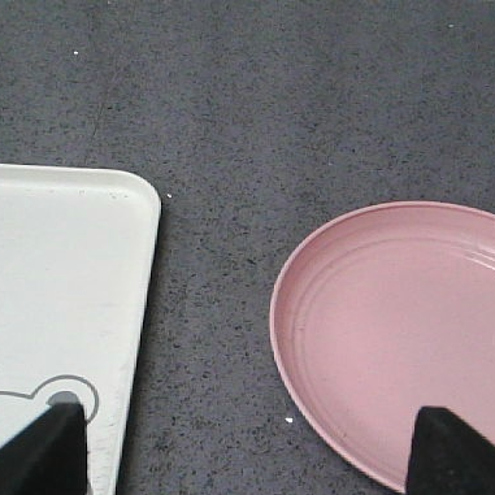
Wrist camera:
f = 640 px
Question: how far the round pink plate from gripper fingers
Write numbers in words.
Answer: Eleven inches.

